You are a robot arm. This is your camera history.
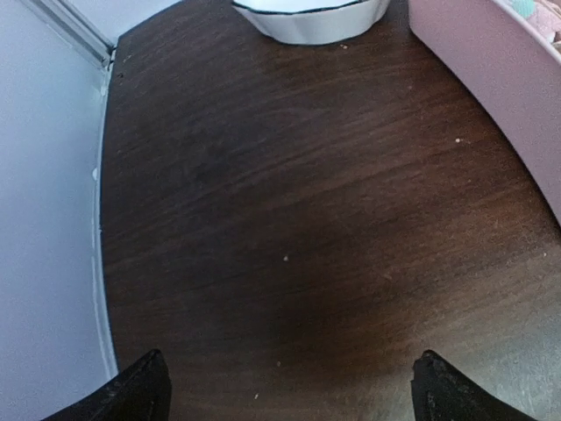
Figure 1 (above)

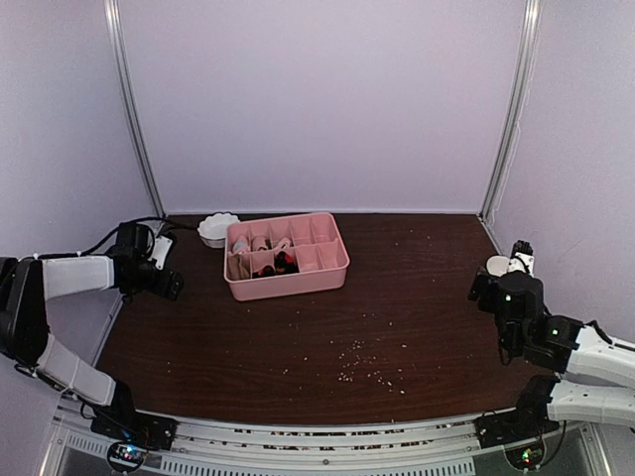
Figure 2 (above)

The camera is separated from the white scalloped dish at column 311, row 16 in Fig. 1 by 16.4 centimeters.
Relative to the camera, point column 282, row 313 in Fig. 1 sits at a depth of 16.3 centimeters.
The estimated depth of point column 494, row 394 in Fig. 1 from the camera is 11.9 centimeters.
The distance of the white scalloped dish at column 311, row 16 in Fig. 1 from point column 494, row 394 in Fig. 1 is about 25.9 centimeters.
